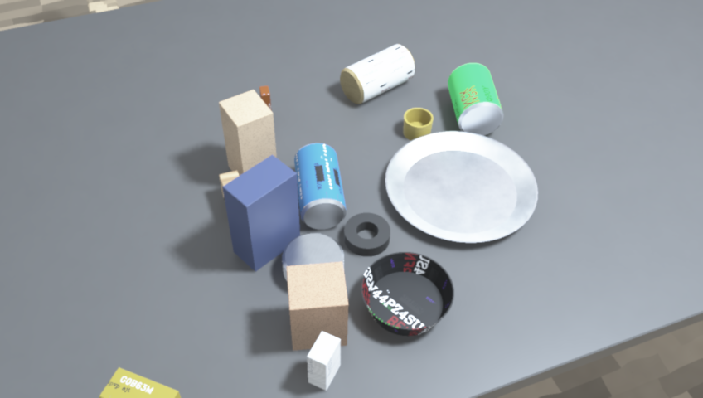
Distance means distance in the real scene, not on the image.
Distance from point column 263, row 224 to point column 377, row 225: 7.1 inches
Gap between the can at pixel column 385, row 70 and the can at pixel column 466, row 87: 2.5 inches
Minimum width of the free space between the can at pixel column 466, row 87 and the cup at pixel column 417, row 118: 1.6 inches
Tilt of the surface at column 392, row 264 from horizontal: 71 degrees
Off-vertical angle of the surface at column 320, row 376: 0 degrees
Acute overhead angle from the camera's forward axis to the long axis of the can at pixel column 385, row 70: 51 degrees
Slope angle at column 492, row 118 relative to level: 90 degrees
